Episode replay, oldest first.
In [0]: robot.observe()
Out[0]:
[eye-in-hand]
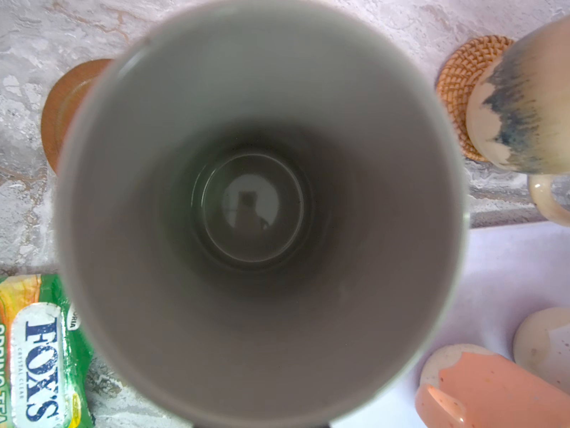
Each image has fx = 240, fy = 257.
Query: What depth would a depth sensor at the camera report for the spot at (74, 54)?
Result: Approx. 18 centimeters
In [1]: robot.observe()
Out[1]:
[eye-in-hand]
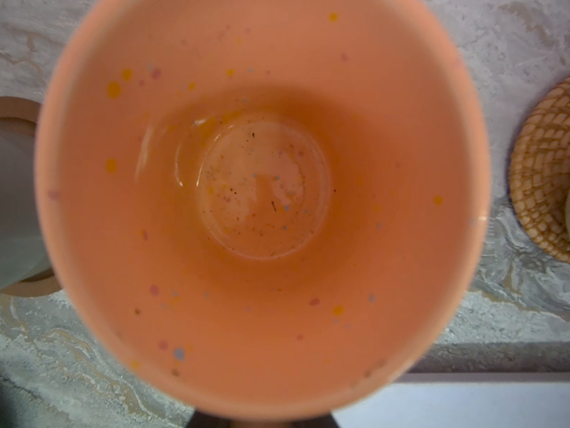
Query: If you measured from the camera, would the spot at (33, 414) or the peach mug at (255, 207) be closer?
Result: The peach mug at (255, 207)
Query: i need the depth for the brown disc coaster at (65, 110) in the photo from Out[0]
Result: Approx. 17 centimeters
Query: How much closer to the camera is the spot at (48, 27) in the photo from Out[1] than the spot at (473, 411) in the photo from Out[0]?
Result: 6 centimeters
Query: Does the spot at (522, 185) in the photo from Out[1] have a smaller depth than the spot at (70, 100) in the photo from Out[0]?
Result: Yep
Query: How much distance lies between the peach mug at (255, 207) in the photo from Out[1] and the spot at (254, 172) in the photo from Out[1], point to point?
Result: Approx. 2 centimeters
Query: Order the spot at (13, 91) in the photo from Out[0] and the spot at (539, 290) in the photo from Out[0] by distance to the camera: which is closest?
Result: The spot at (13, 91) in the photo from Out[0]
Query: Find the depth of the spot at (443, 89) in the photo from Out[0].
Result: Approx. 24 centimeters
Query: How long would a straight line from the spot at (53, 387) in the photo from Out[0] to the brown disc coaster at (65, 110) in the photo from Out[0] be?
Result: Approx. 21 centimeters
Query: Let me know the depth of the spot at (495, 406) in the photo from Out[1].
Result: Approx. 16 centimeters
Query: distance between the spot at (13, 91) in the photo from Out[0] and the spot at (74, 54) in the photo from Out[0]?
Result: Approx. 6 centimeters
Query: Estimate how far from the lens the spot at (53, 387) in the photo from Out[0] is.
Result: Approx. 17 centimeters
